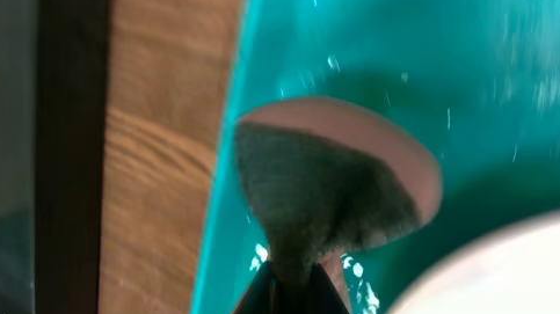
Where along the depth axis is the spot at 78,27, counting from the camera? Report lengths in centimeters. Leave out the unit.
16.7
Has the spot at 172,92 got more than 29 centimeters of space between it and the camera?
No.
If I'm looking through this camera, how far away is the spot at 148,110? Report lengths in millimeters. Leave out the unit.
188
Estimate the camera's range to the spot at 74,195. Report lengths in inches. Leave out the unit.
7.6
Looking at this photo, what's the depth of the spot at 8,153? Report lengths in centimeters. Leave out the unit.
23.7
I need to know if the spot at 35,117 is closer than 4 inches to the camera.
No.
